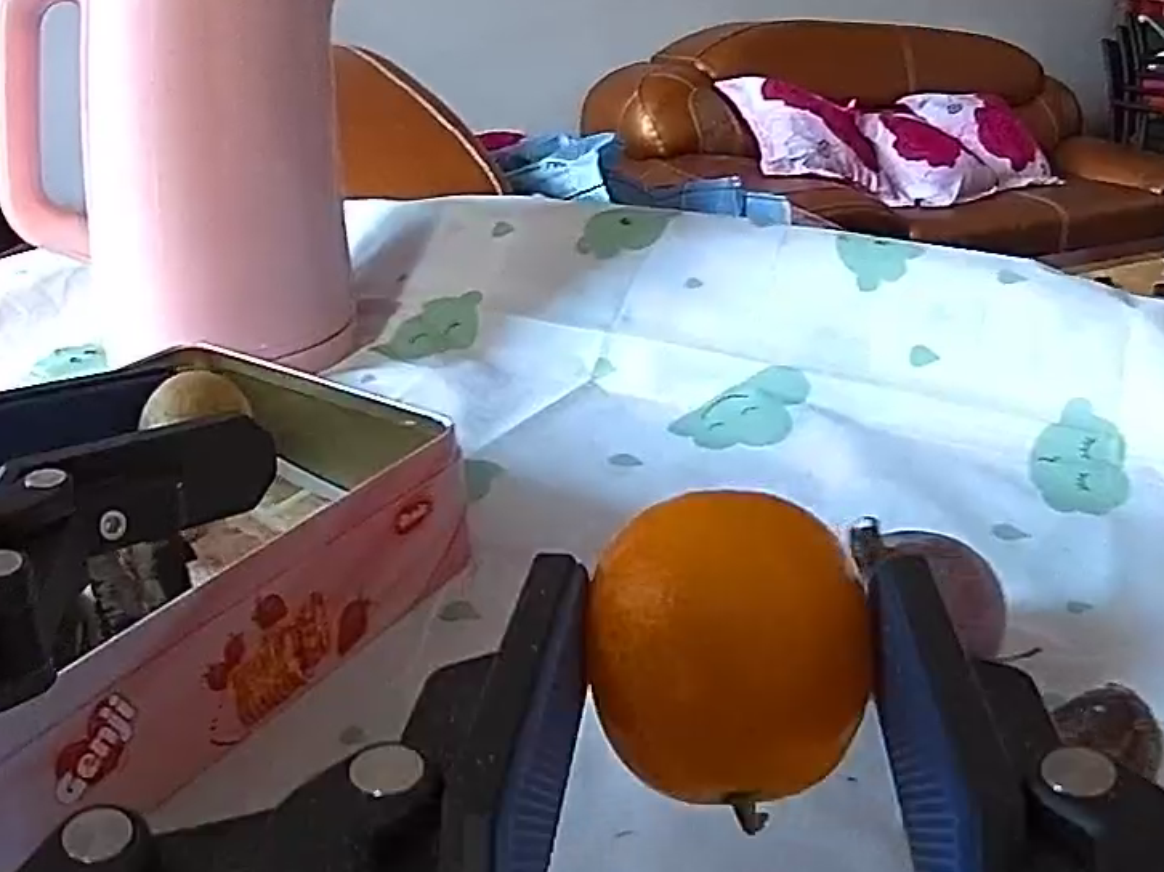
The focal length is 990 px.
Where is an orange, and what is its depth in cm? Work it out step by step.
Position in the image: (723, 616)
Opposite edges: (591, 592), (865, 706)
Size in the image = sqrt((865 - 591)**2 + (706 - 592)**2) = 297 px
Real size ~ 3.5 cm
Depth = focal length * real size / size in the image = 990 * 3.5 / 297 = 11.7 cm
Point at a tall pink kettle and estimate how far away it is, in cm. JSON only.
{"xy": [207, 80], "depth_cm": 38.7}
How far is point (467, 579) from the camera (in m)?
0.305
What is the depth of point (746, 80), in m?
2.747
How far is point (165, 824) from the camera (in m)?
0.189
